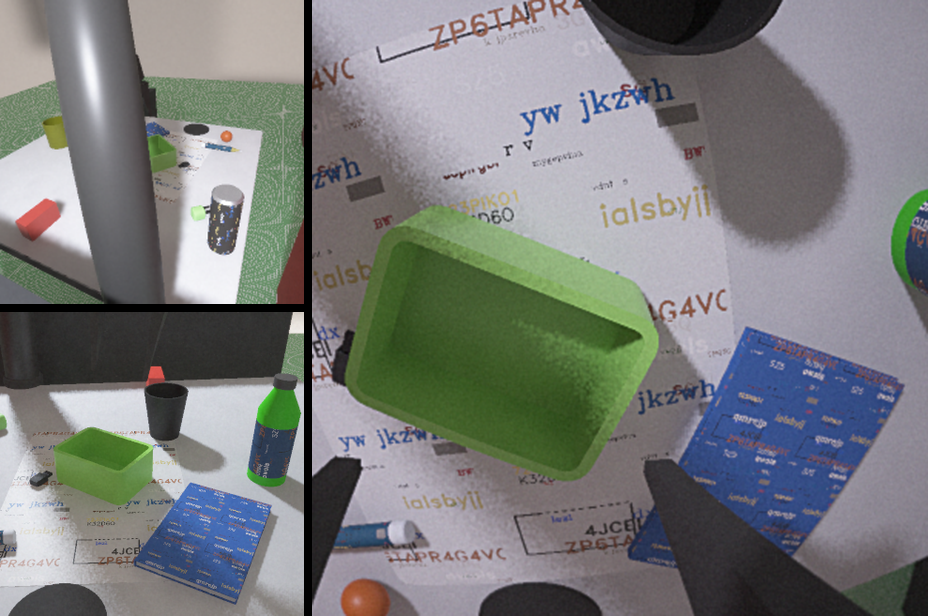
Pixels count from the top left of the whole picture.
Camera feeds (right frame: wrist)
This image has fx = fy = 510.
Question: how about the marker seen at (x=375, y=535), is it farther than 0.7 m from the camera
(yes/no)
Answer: no

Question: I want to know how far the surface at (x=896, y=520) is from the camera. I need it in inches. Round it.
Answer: Approximately 14 in.

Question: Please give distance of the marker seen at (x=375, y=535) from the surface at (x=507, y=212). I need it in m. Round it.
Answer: Looks like 0.23 m.

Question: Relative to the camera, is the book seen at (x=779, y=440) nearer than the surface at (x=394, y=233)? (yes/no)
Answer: no

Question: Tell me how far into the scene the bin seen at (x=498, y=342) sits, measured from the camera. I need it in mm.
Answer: The camera is 261 mm from the bin seen at (x=498, y=342).

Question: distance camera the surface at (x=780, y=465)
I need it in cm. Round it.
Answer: About 30 cm from the camera.

